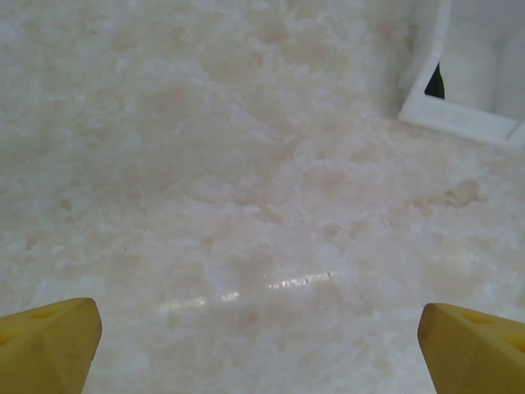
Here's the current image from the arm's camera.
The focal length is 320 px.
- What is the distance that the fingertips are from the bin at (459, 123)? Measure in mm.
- Approx. 318 millimeters
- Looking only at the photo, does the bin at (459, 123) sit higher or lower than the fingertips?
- Higher
